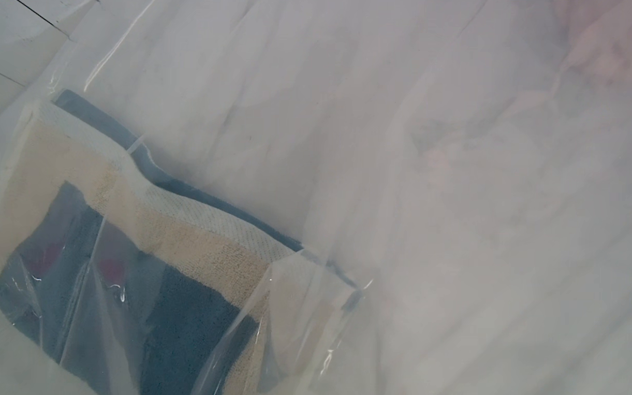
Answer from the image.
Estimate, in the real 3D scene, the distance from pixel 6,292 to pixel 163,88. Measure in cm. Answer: About 22.4 cm apart.
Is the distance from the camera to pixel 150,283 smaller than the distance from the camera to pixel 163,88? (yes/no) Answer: yes
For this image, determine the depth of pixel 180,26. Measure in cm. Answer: Approximately 35.6 cm.
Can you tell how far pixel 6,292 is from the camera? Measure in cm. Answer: About 34.7 cm from the camera.
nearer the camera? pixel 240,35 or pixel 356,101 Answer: Pixel 356,101 is closer to the camera.
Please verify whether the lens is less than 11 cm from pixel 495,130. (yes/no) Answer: no
